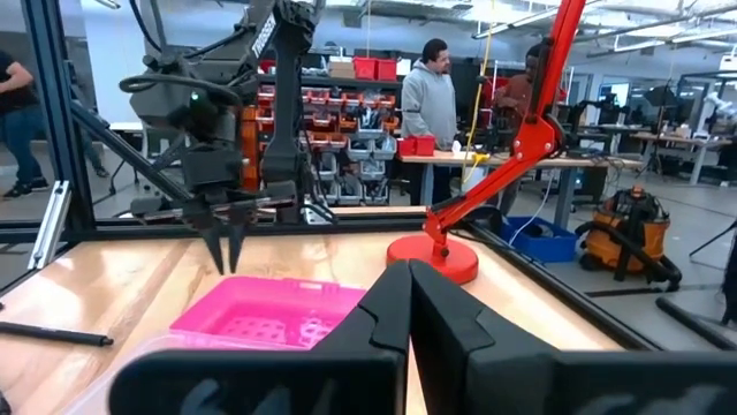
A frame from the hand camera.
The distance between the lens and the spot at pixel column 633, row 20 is 4.24 m.
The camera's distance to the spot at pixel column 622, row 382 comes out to 0.04 m.
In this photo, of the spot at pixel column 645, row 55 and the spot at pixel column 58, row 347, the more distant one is the spot at pixel column 645, row 55.
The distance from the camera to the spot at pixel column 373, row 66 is 2.05 m.
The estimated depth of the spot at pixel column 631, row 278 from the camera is 2.37 m.
